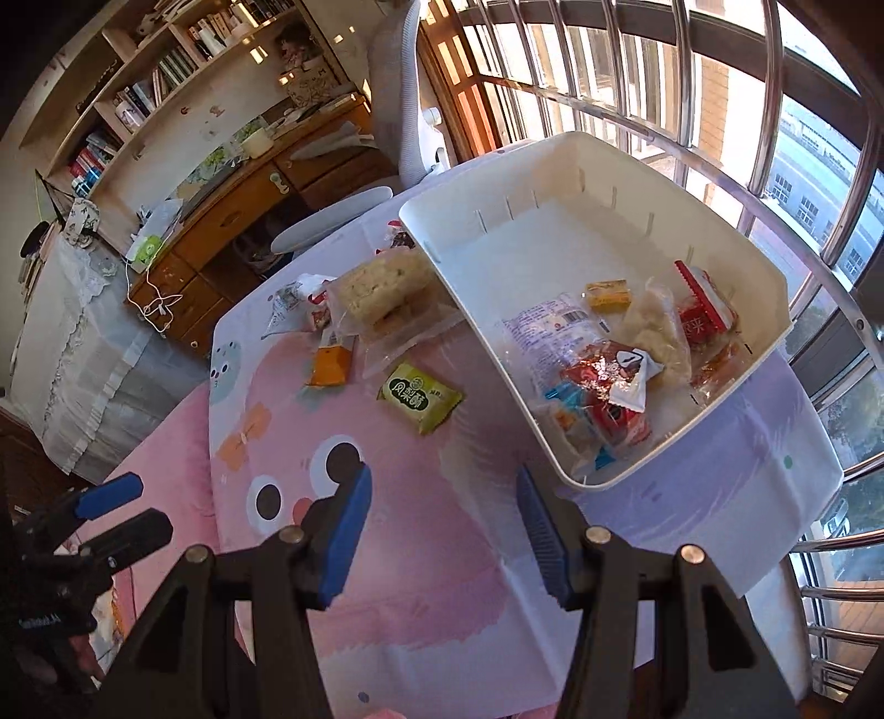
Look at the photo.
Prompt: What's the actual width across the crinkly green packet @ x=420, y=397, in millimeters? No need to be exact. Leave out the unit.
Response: 42

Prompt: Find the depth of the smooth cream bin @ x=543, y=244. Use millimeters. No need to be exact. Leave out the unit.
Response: 345

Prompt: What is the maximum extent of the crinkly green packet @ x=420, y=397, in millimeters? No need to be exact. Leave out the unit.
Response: 68

